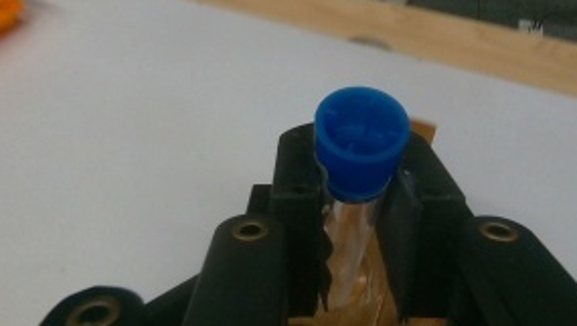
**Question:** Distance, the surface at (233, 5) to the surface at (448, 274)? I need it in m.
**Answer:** They're about 0.395 m apart.

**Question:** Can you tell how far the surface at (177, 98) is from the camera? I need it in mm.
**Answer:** Maybe 316 mm.

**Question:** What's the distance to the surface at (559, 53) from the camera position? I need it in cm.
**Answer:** 35.6 cm.

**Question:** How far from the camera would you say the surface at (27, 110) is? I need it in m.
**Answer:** Somewhere near 0.315 m.

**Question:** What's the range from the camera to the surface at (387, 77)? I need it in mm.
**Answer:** The surface at (387, 77) sits about 319 mm away.

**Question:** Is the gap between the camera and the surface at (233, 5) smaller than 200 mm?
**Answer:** Nope

